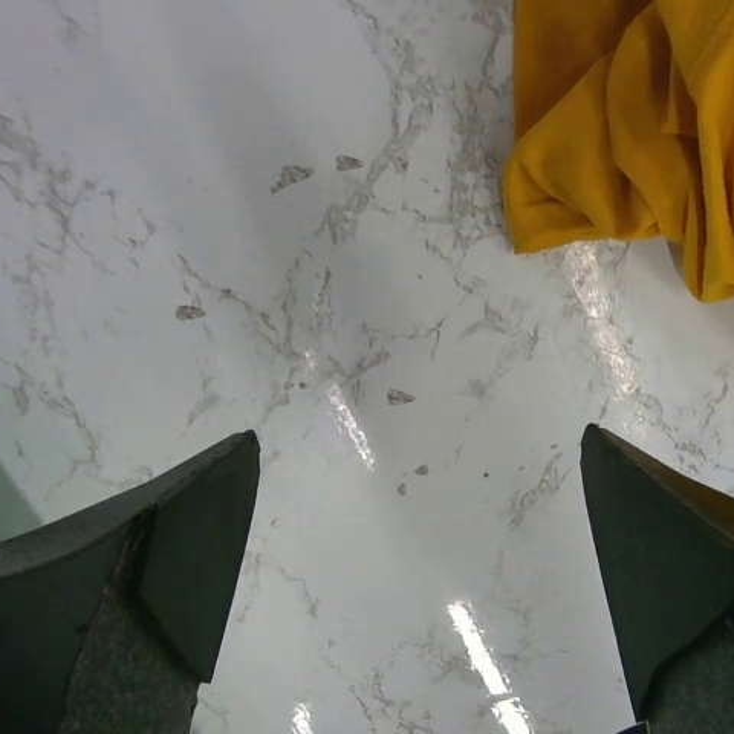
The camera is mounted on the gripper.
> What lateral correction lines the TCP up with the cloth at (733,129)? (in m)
right: 0.085 meters
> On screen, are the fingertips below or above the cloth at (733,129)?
below
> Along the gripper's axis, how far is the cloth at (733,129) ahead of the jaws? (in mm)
71 millimeters
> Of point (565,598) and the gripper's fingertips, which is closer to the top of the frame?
the gripper's fingertips
